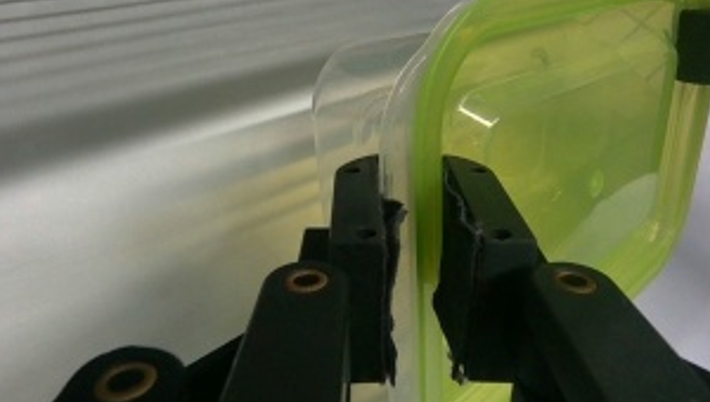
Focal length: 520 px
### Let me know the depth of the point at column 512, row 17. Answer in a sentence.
The depth of the point at column 512, row 17 is 4.1 inches.

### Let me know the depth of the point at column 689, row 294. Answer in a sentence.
The depth of the point at column 689, row 294 is 9.2 inches.

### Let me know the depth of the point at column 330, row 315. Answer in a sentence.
The depth of the point at column 330, row 315 is 2.5 inches.

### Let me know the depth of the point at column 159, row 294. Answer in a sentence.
The depth of the point at column 159, row 294 is 5.6 inches.

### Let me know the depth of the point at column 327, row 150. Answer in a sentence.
The depth of the point at column 327, row 150 is 7.1 inches.

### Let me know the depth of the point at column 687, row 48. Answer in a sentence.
The depth of the point at column 687, row 48 is 6.5 inches.

